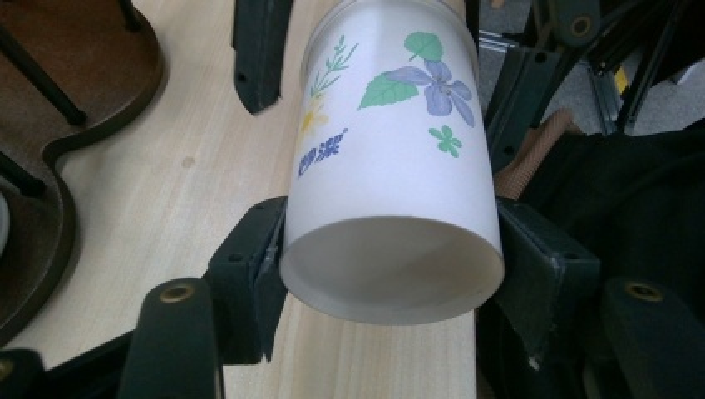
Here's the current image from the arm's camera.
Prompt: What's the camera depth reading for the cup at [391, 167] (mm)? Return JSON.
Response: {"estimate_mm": 67}

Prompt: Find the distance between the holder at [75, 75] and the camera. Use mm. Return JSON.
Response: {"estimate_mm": 178}

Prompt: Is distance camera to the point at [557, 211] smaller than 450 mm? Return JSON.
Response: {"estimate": true}

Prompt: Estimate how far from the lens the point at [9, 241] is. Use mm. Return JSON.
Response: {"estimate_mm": 141}

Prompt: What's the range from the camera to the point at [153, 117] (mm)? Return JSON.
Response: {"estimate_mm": 188}

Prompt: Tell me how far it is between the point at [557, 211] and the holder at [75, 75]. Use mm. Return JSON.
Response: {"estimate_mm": 298}

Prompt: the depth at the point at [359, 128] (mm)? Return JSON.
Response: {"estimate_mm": 72}

